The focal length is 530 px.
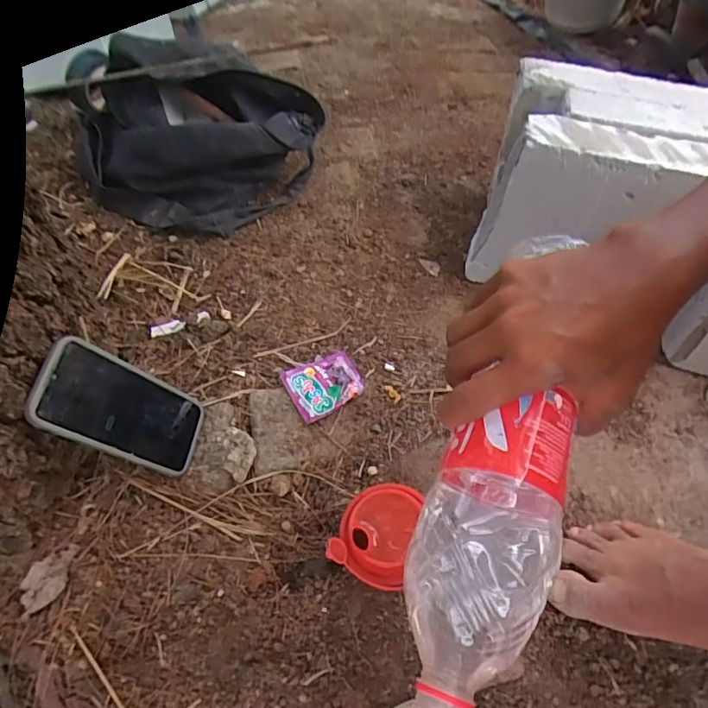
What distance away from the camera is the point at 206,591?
47.0 centimetres

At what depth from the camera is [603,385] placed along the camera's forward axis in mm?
311

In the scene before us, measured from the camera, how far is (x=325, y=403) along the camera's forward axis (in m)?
0.559

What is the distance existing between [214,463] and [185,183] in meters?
0.438

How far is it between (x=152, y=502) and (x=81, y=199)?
53.1 cm

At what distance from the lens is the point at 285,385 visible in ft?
1.909

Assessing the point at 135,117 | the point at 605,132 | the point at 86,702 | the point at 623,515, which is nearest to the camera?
the point at 86,702

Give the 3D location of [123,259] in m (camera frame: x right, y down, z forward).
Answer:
(-0.323, -0.132, 0.735)

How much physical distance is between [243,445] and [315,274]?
294 millimetres

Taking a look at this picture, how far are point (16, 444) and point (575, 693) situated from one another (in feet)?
1.609

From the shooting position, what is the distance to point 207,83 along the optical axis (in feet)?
2.569

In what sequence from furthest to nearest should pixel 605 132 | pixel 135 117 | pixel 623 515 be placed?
pixel 135 117
pixel 605 132
pixel 623 515

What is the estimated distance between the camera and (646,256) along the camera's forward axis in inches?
11.78

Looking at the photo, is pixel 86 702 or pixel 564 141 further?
pixel 564 141

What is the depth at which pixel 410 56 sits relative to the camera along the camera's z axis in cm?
127.9

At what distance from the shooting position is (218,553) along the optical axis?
48.7 cm

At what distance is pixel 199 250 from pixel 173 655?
0.518 m

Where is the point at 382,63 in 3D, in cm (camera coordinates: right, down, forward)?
(6.6, -68.0, 123.2)

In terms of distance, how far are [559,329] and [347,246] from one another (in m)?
0.503

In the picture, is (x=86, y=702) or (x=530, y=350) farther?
(x=86, y=702)

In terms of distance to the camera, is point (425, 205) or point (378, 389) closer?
point (378, 389)

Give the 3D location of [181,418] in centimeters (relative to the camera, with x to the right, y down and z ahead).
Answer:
(-17.5, 6.6, 53.6)

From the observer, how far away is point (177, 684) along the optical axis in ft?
1.441
